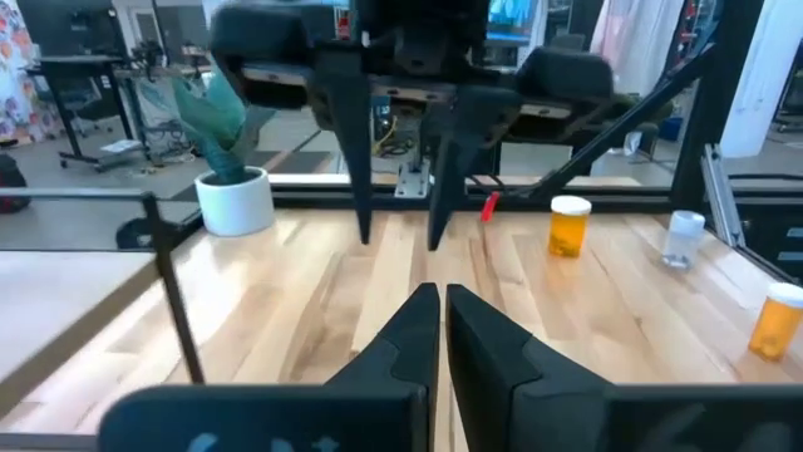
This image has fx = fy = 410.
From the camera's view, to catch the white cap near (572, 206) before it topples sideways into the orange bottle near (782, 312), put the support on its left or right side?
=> right
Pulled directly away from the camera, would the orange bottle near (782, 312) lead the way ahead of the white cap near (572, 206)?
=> no
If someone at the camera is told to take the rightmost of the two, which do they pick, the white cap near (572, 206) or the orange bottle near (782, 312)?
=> the orange bottle
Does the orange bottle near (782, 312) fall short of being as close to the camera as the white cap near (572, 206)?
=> no
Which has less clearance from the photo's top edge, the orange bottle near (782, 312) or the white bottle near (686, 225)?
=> the white bottle
